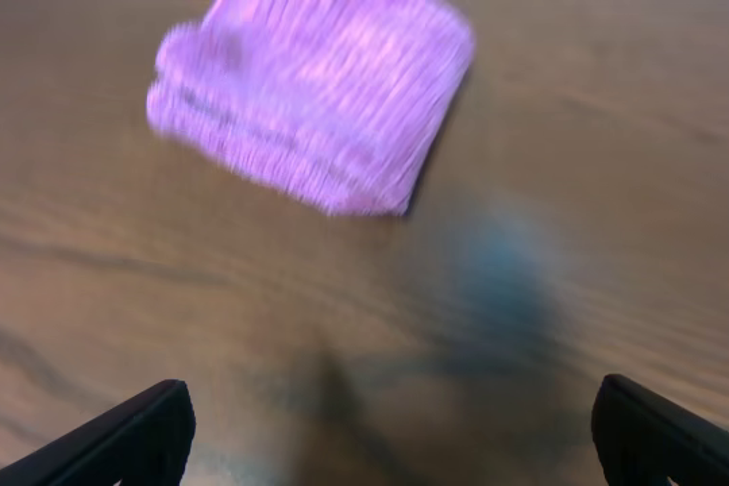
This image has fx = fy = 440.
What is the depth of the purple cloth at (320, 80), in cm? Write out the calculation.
Actual size ≈ 14.6 cm
Edges: (188, 23), (437, 130)
Apparent size = sqrt((437 - 188)^2 + (130 - 23)^2) = 271 px
Depth = focal length * actual size / apparent size = 440 * 14.6 / 271 = 23.7 cm
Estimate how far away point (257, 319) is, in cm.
20.1
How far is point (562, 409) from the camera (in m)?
0.191
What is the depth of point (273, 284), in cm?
21.0
